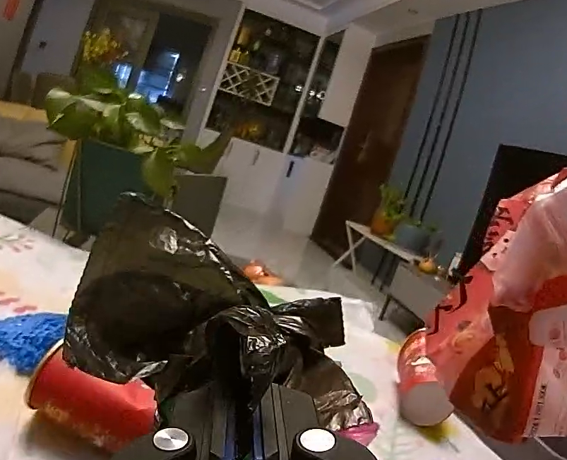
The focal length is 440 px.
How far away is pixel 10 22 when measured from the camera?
10.038 ft

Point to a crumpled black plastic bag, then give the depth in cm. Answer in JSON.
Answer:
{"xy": [152, 303], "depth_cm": 11.2}

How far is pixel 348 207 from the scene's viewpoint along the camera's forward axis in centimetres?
424.4

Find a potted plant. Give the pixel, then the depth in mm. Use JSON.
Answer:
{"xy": [123, 134], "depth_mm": 603}

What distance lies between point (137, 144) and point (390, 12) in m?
3.837

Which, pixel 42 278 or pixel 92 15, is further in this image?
pixel 92 15

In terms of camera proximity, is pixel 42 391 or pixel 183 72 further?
pixel 183 72

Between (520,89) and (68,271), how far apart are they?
2766mm

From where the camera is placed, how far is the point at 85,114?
56.2 centimetres

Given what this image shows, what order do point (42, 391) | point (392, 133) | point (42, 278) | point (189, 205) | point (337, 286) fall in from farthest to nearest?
point (392, 133) > point (337, 286) > point (189, 205) > point (42, 278) > point (42, 391)

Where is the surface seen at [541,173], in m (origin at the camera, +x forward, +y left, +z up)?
(1.946, -1.351, 0.305)

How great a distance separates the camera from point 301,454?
0.252 feet

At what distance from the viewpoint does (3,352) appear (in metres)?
0.264

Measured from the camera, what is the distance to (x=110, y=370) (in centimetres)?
11.1

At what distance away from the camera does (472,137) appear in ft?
8.993

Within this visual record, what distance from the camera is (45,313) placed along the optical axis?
0.327 metres

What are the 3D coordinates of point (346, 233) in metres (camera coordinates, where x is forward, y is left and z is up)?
(4.100, -0.601, -0.034)

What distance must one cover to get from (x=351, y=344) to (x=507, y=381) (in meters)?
0.319

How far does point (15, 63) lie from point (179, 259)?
4998 mm
